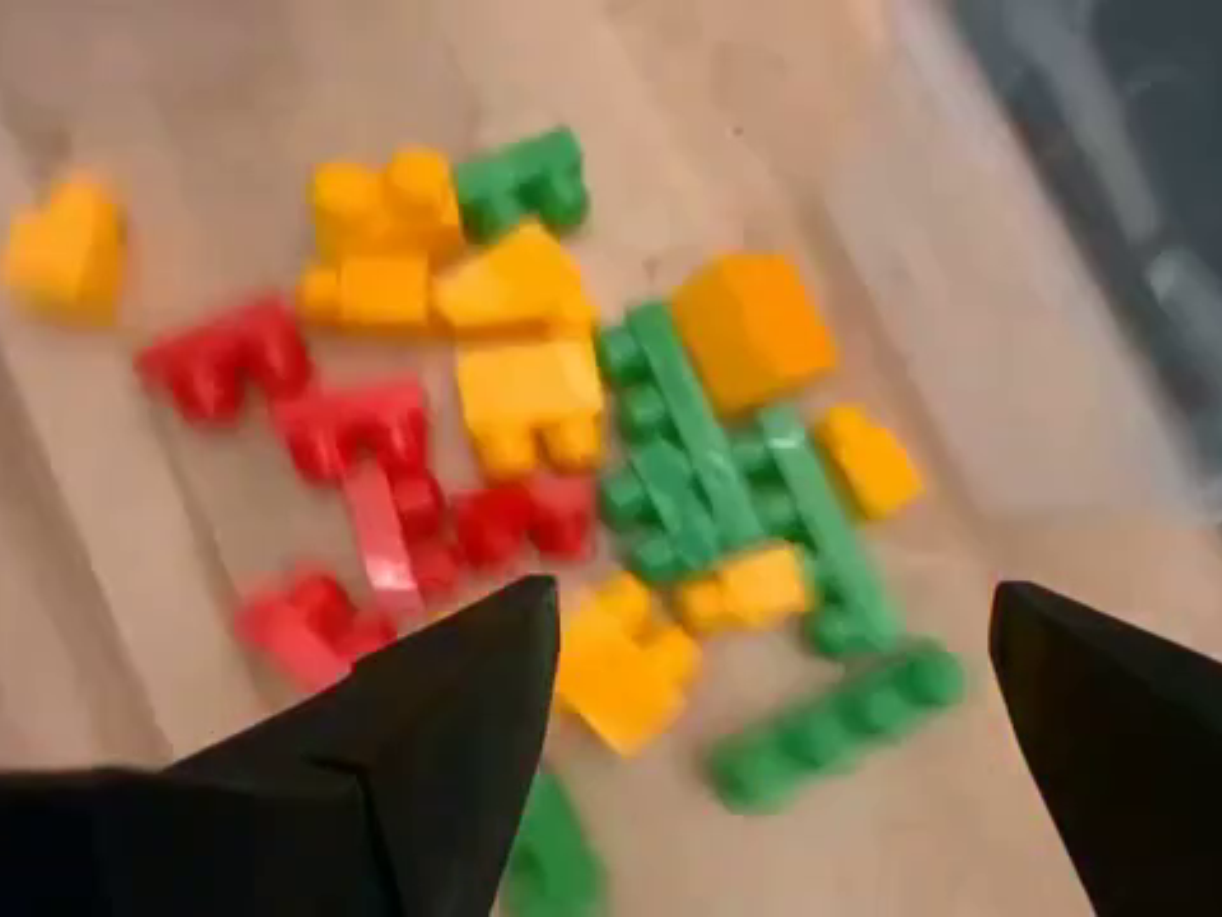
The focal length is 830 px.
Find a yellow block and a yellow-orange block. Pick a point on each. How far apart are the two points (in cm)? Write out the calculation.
Yellow block: pixel (869, 457), depth ≈ 40.2 cm
Yellow-orange block: pixel (757, 334), depth ≈ 37.9 cm
Difference in the image plane ≈ 7.9 cm
Depth difference = 40.2 - 37.9 = 2.3 cm
Straight-line distance = sqrt(difference in the image plane^2 + depth difference^2) = sqrt(7.9^2 + 2.3^2) = 8.2 cm
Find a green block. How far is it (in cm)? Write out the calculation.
Position in the image: (795, 750)
Opposite edges: (714, 791), (960, 668)
Size in the image = sqrt((960 - 714)^2 + (791 - 668)^2) = 275 px
Actual size ≈ 13.0 cm
Distance = focal length * actual size / size in the image = 830 * 13.0 / 275 = 39.2 cm
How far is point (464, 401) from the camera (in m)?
0.366
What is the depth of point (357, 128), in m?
0.409
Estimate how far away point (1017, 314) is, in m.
0.331
